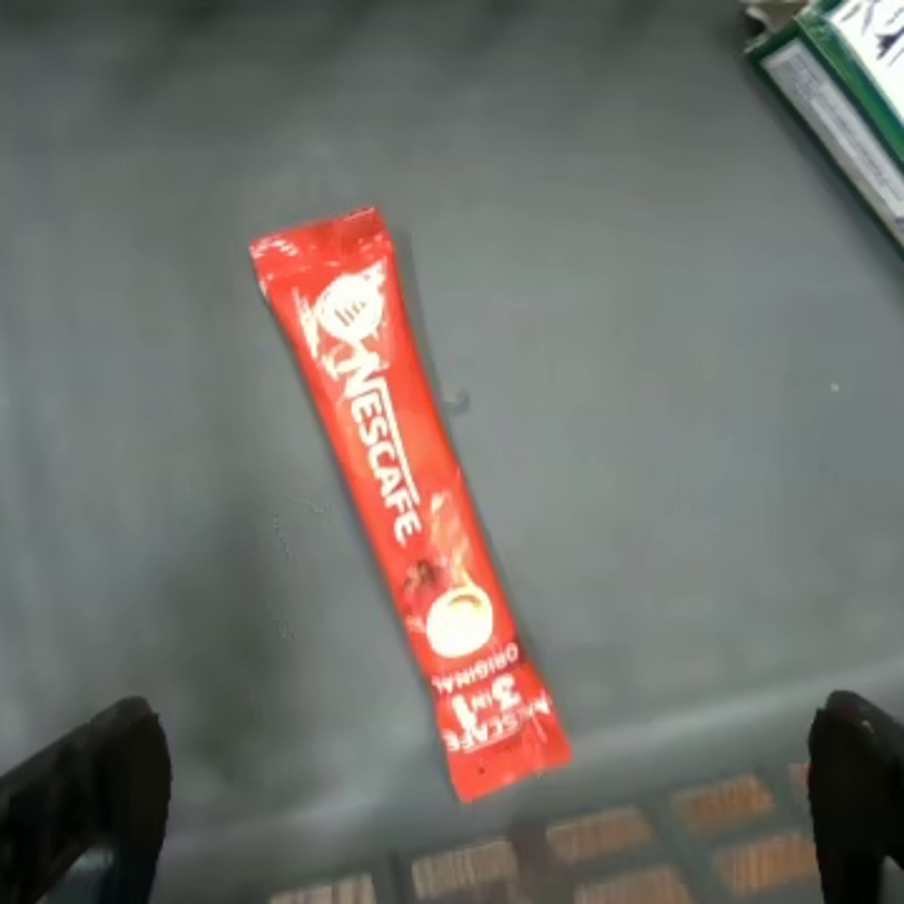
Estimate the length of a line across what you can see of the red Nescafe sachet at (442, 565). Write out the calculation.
Physical span ≈ 15.8 cm
Endpoints: (310, 224), (525, 776)
Apparent span = √((525 − 310)² + (776 − 224)²) = 592 px
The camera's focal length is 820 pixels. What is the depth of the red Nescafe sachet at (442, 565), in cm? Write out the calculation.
Depth = focal length × physical span / apparent span = 820 × 15.8 / 592 = 21.9 cm
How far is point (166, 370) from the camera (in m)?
0.200
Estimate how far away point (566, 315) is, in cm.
21.9
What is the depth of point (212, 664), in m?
0.212
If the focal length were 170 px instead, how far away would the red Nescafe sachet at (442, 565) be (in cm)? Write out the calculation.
Depth = focal length × physical span / apparent span = 170 × 15.8 / 592 = 4.5 cm
